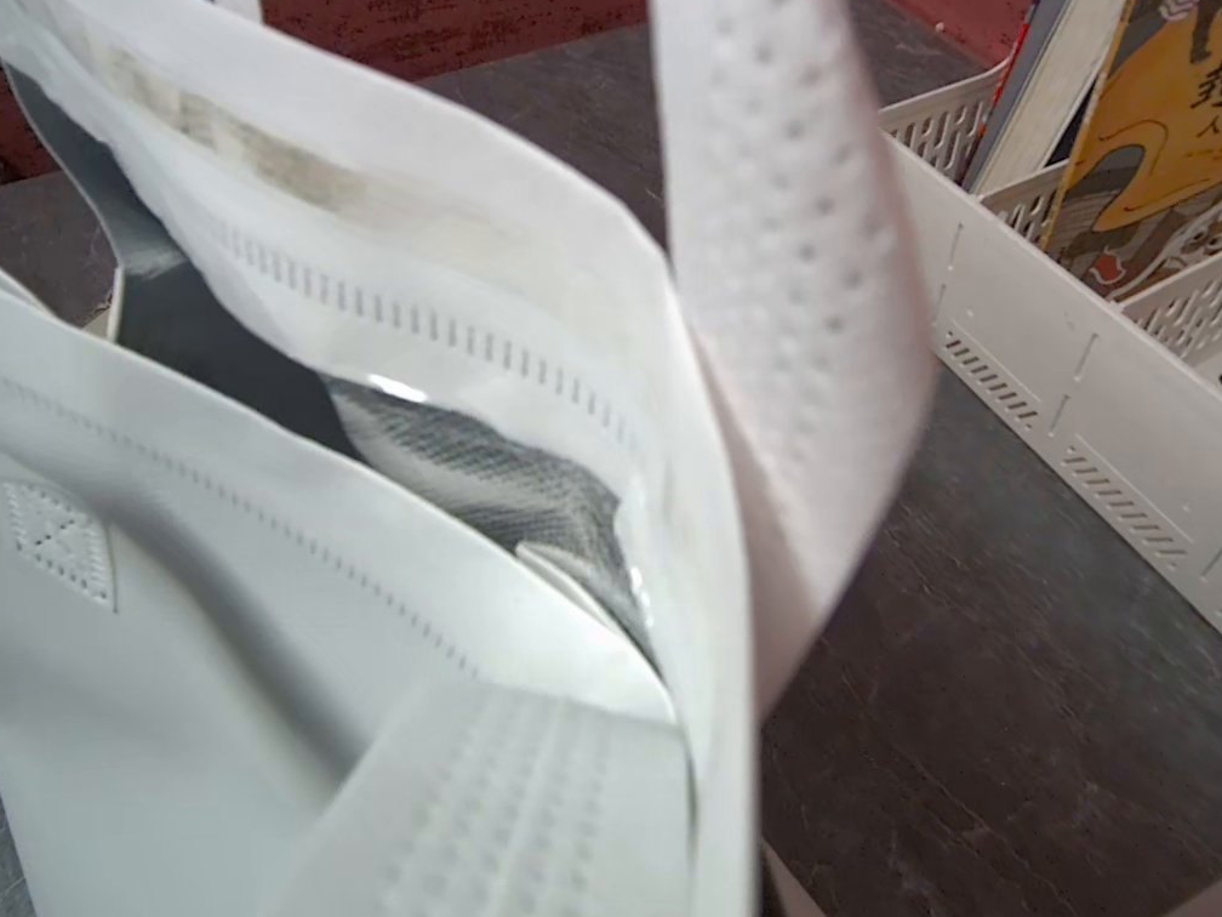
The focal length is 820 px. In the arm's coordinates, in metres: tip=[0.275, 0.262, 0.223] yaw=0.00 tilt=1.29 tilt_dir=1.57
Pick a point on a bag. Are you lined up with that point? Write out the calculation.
Bag: at (130, 603)
Going straight down, the gripper lands: below the picture
Error right in the picture ≈ -0.089 m
Error up in the picture ≈ 0.035 m
Picture right, in the arm's axes = (cos(yaw), sin(yaw)) = (cos(0.00), sin(0.00)) = (1.000, 0.000)
Picture up, in the arm's axes = (-sin(yaw), cos(yaw)) = (0.000, 1.000)
Move = error right × picture right + error up × picture up = -0.089 × (1.000, 0.000) + 0.035 × (0.000, 1.000) = (-0.089, 0.035) m
New position = tip + move = (0.275, 0.262) + (-0.089, 0.035) = (0.186, 0.297) m
Length of the move = √((-0.089)² + 0.035²) = 0.096 m
Lined up (within 0.02 m)? 0.096 ≥ 0.02, so no
